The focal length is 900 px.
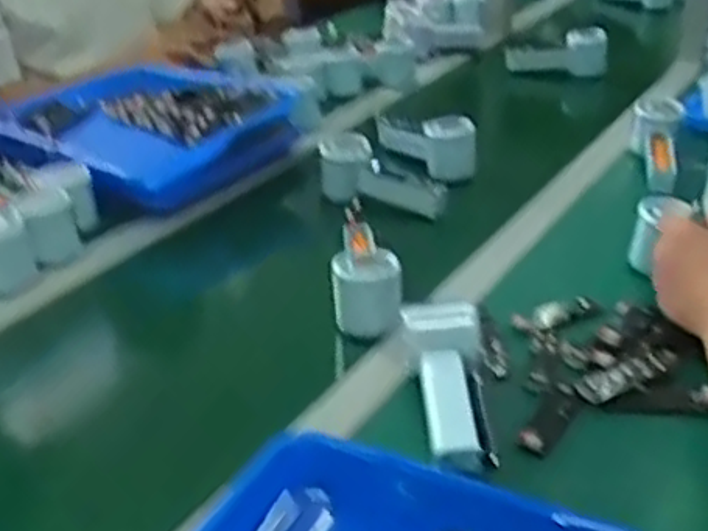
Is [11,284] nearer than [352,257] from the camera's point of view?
No

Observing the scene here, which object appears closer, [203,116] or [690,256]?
[690,256]

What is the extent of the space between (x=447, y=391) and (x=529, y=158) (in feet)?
3.40

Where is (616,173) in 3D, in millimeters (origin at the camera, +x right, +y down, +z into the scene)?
(334, -117, 1128)

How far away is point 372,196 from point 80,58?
618mm

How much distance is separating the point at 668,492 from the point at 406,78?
824 millimetres

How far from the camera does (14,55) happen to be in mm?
1334

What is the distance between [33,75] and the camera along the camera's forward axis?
134.6 cm

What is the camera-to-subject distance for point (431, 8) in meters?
1.59

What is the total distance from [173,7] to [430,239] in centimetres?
79.1

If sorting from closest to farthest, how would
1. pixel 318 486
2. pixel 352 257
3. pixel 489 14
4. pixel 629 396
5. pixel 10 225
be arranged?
pixel 318 486, pixel 629 396, pixel 352 257, pixel 10 225, pixel 489 14

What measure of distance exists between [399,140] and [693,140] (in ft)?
1.11

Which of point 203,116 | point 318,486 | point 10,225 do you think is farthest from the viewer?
point 203,116

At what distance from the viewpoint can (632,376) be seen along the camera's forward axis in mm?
680

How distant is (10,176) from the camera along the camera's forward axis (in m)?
1.00

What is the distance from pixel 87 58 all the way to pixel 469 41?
60.9 centimetres

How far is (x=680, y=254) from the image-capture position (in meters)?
0.70

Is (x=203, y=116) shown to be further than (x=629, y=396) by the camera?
Yes

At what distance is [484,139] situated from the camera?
5.256 feet

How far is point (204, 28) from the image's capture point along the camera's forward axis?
1.34m

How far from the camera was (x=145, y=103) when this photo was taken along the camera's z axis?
1.06 meters

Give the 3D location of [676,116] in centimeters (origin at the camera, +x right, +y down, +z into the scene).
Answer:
(37.8, -17.5, 104.0)

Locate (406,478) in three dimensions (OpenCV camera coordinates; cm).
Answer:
(3.4, 13.8, 58.1)
